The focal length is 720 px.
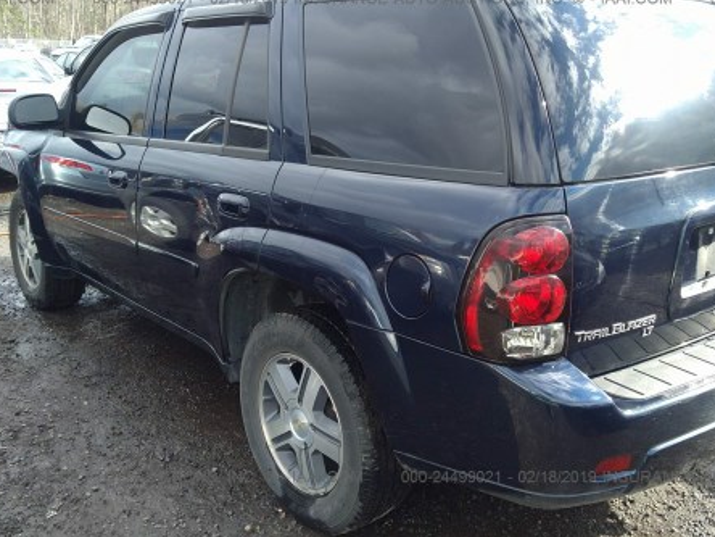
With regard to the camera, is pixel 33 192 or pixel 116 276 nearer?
pixel 116 276

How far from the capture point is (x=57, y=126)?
4190 millimetres

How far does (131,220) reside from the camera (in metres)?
3.41

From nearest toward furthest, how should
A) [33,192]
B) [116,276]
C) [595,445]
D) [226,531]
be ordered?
[595,445], [226,531], [116,276], [33,192]

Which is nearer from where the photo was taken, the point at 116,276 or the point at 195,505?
the point at 195,505

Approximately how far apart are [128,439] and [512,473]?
6.54ft

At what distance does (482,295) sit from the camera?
188 cm

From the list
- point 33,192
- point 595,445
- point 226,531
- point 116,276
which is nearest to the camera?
point 595,445

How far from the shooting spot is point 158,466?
3.05 meters

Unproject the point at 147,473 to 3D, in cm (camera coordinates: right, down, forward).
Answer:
(-87, 85, 300)

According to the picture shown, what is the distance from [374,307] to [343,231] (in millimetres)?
273

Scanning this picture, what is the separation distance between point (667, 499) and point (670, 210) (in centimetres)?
133

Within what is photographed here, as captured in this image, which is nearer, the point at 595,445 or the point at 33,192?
the point at 595,445

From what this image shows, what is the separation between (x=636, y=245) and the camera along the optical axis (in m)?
1.97

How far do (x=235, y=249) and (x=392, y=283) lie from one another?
807 millimetres

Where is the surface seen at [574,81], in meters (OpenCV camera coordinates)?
(0.60, -0.52, 1.97)

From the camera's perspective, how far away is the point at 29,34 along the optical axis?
2217 inches

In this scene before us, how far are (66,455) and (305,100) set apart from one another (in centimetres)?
186

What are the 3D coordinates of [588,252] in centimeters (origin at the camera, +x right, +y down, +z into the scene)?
(62, -4, 189)

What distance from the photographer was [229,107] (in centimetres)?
287

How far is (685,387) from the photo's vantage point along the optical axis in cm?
196

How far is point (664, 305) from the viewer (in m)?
2.09

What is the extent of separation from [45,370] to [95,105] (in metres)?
1.46
